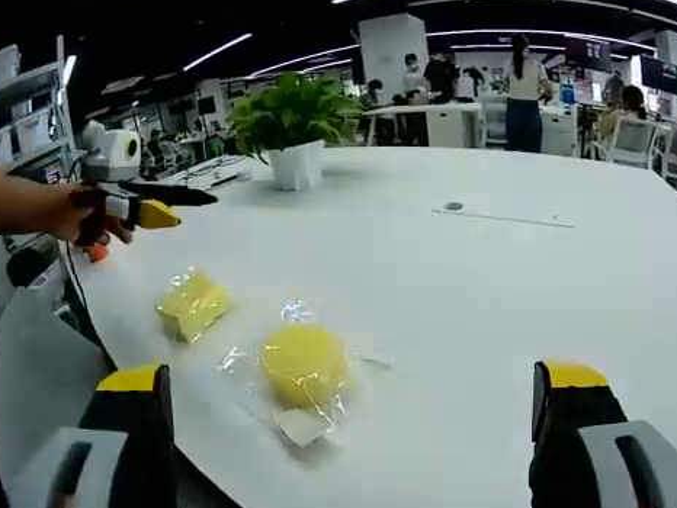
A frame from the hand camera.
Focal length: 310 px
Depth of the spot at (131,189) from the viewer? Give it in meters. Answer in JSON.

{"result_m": 0.31}

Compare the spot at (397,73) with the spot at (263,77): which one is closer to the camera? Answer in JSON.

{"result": "spot at (397,73)"}

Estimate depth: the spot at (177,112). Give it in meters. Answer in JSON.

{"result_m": 5.07}

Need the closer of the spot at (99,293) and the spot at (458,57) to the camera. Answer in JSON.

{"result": "spot at (99,293)"}

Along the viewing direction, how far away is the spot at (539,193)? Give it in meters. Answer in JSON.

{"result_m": 0.58}

